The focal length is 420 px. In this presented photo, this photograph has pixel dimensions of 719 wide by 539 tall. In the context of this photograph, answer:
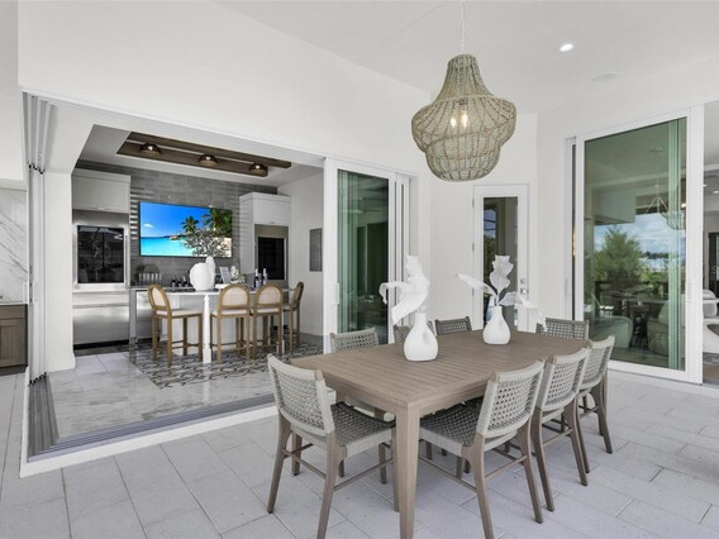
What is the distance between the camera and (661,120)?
14.6 ft

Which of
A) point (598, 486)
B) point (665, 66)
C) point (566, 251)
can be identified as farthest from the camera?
point (566, 251)

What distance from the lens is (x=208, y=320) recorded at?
5168mm

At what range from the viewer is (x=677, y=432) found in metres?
3.12

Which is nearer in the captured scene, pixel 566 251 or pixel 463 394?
pixel 463 394

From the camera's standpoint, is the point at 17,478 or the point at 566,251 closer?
the point at 17,478

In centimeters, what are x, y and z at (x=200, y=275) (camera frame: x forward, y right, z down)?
(535, -206, 8)

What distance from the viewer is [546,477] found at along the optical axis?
2123 mm

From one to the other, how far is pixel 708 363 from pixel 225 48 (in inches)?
252

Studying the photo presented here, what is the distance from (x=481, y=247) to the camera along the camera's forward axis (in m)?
5.51

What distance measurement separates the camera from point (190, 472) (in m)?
2.47

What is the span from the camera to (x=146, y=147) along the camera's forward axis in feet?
19.3

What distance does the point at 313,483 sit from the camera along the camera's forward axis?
7.79 ft

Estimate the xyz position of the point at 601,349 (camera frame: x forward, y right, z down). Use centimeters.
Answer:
(263, 152, 50)

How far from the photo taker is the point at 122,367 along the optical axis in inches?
191

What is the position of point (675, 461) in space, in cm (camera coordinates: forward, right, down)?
(266, 199, 121)

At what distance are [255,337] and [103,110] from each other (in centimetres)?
339

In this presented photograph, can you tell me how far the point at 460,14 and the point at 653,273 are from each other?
134 inches

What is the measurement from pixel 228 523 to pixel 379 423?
864 millimetres

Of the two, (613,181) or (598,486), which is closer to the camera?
(598,486)

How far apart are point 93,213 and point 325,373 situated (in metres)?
5.67

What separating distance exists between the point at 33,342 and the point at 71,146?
6.87 feet

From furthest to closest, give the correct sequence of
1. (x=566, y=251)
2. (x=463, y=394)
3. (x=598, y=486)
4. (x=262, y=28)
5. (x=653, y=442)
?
(x=566, y=251), (x=262, y=28), (x=653, y=442), (x=598, y=486), (x=463, y=394)
